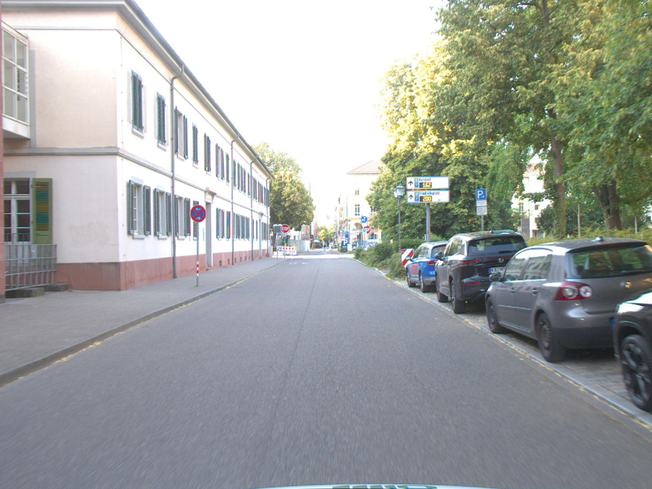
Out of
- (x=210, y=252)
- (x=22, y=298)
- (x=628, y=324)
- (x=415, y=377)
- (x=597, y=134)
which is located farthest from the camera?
(x=210, y=252)

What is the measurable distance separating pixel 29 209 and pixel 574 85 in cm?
1589

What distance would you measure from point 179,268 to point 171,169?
398cm

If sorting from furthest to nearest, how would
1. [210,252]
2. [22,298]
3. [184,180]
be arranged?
[210,252] → [184,180] → [22,298]

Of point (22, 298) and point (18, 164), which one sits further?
point (18, 164)

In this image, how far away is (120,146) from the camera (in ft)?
66.3

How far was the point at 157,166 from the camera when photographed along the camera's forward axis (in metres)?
24.4

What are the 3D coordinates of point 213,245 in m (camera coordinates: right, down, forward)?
(-6.12, 0.04, 36.19)

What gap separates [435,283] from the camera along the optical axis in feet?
63.9

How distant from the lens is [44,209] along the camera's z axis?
19.9 metres

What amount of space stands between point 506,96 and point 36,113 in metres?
13.9

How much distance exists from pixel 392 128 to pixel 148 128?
40869 millimetres

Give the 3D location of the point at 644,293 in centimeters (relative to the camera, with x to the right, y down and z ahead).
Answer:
(300, 44, 610)

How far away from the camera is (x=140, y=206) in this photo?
74.6 ft

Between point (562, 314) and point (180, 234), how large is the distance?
22885 mm

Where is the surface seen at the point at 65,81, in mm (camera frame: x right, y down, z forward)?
(-7800, -4653, 19976)

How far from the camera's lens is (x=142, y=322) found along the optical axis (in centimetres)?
1318

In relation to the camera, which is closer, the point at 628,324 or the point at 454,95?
the point at 628,324

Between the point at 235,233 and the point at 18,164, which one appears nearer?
the point at 18,164

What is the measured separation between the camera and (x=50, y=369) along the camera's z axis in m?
8.49

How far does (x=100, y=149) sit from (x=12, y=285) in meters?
4.85

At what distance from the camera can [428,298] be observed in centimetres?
1773

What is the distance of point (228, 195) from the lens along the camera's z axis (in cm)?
4176
